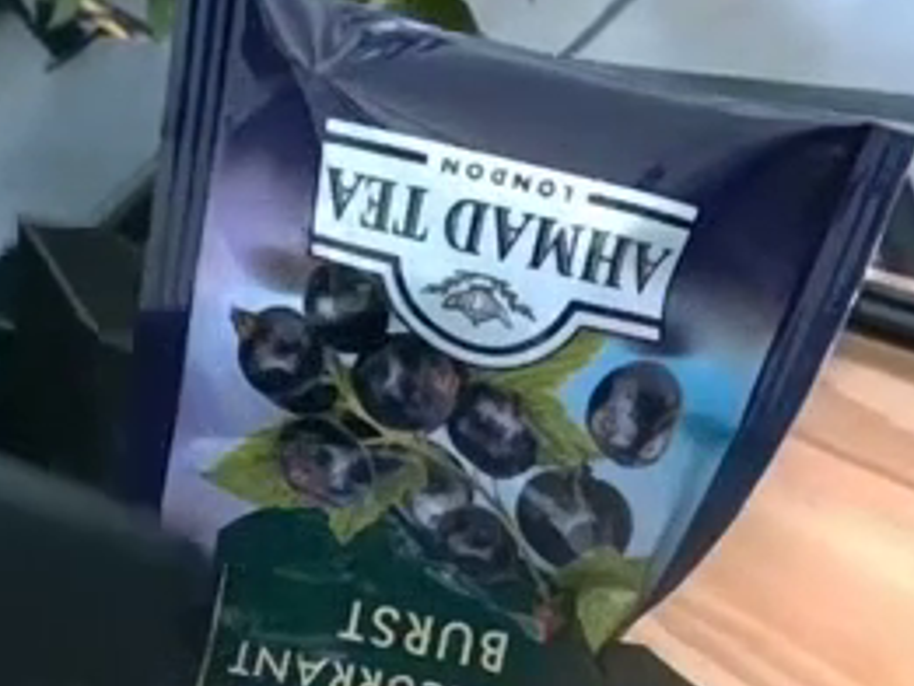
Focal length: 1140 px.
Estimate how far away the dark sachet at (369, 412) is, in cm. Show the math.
True span ≈ 5.4 cm
Edge pixels: (137, 353), (734, 507)
Span in the image = √((734 - 137)² + (507 - 353)²) = 617 px
Distance = focal length × true span / span in the image = 1140 × 5.4 / 617 = 10.0 cm
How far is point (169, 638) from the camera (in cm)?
8.9
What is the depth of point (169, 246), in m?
0.095
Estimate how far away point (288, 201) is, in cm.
9.4
